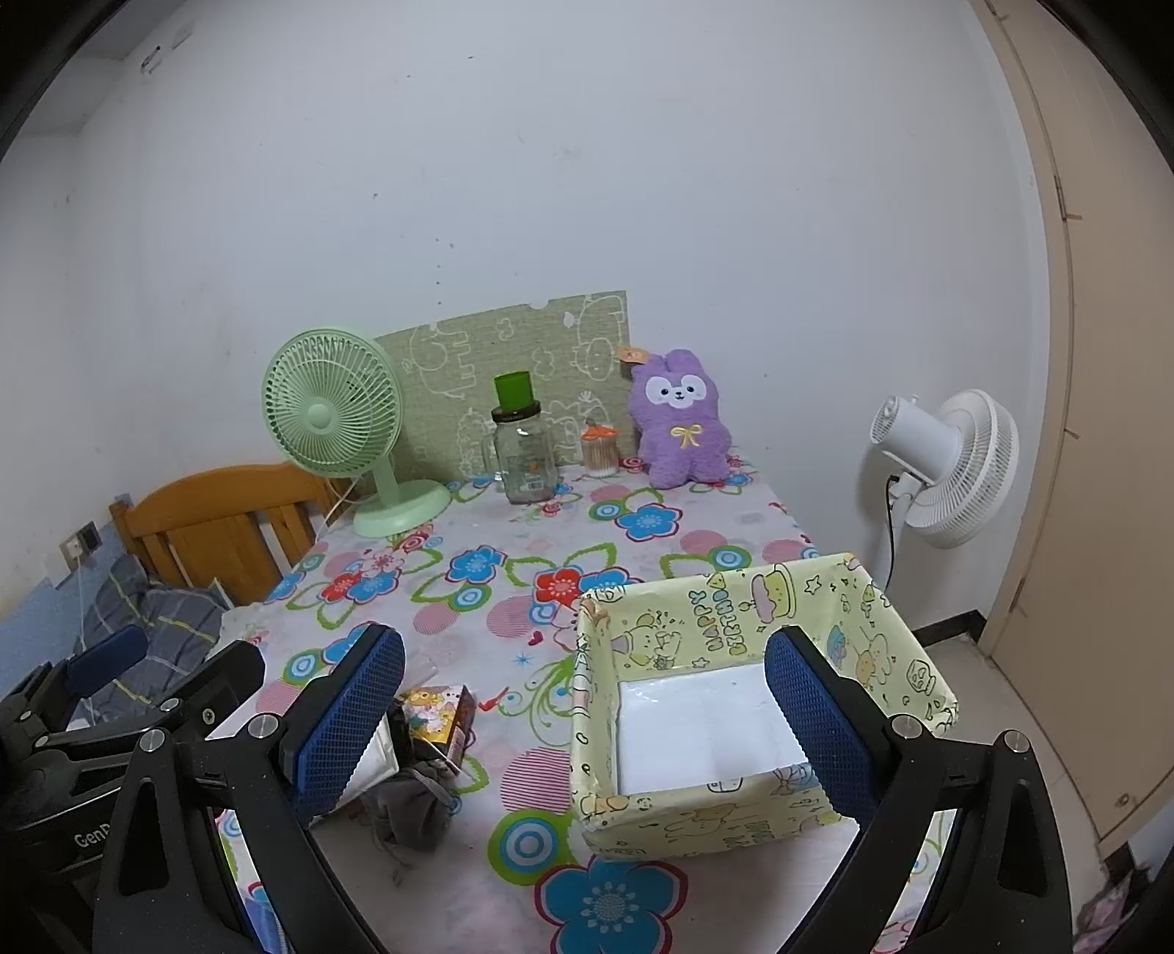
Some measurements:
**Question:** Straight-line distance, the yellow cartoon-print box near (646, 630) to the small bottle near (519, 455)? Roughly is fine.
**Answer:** approximately 15 inches

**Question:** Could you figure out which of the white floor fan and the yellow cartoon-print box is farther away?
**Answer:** the white floor fan

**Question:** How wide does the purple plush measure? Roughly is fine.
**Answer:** approximately 5 inches

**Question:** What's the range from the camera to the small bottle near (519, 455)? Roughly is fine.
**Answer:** approximately 25 inches

